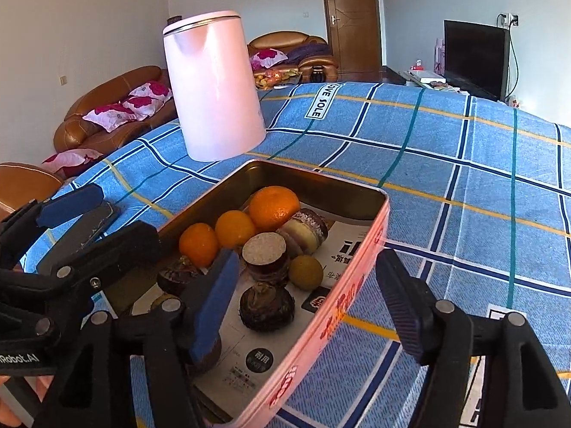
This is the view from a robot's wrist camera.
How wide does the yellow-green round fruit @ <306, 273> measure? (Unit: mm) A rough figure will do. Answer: 25 millimetres
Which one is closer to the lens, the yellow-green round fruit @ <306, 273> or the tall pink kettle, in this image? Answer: the yellow-green round fruit
